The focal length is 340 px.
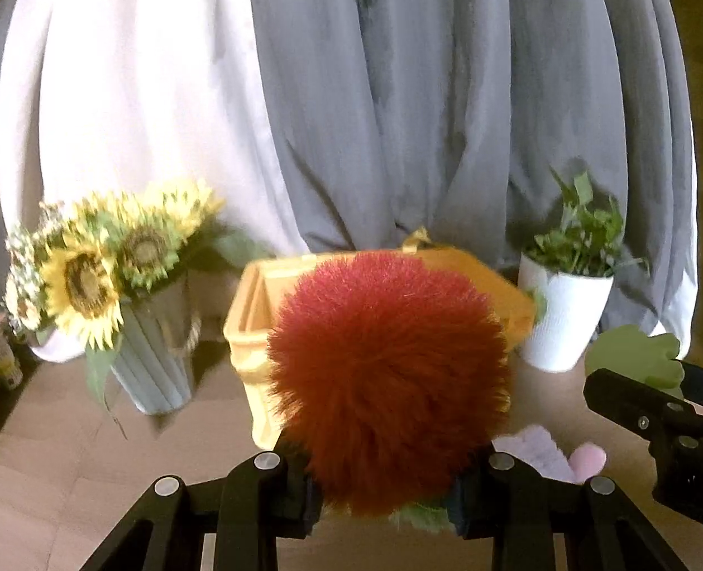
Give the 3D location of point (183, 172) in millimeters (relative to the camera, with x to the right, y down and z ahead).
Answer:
(-228, -154, 406)

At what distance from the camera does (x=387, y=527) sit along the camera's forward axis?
23.7 centimetres

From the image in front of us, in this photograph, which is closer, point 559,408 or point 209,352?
point 559,408

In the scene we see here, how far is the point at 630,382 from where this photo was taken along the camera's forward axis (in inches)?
3.82

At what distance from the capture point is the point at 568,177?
416mm

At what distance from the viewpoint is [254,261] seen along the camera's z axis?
0.429 metres

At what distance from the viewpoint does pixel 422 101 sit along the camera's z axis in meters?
0.414

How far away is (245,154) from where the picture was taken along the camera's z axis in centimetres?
41.0

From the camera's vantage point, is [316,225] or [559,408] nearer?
[559,408]

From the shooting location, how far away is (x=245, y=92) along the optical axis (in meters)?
0.418

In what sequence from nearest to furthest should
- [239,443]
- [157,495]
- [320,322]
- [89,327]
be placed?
1. [157,495]
2. [320,322]
3. [89,327]
4. [239,443]

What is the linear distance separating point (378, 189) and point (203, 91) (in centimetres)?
26.7

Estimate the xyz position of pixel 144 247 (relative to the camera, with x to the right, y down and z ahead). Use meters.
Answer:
(-0.182, -0.036, 0.261)

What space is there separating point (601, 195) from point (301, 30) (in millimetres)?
483

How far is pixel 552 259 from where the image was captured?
0.356m

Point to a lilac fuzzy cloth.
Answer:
(536, 447)

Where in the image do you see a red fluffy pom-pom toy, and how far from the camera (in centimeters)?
(387, 383), 7.7 centimeters

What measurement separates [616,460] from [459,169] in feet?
1.337

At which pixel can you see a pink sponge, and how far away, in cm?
[588,457], 24.1 cm

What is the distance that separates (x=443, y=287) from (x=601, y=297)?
390 millimetres
